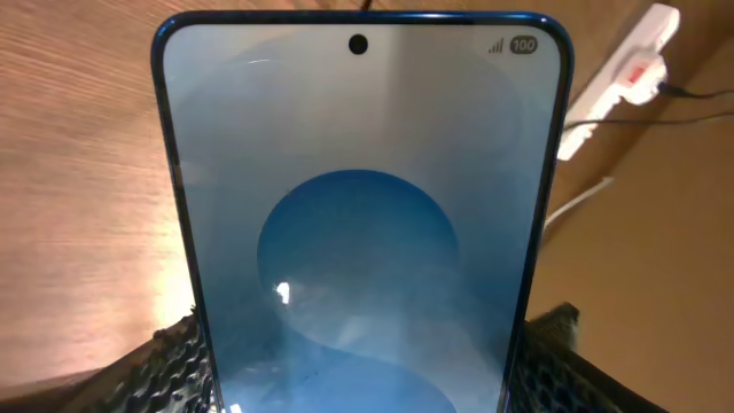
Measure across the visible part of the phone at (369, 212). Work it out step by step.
Actual size ~ 7.8 cm
Opposite edges: (179, 212), (544, 212)
Size in pixels = 544 - 179 = 365 px
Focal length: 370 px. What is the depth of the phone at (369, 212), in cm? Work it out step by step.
Distance = focal length * actual size / size in pixels = 370 * 7.8 / 365 = 7.9 cm
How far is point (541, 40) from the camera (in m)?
0.068
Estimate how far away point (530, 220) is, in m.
0.079
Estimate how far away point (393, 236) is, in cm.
8.2
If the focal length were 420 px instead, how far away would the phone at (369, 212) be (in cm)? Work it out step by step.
Distance = focal length * actual size / size in pixels = 420 * 7.8 / 365 = 9.0 cm
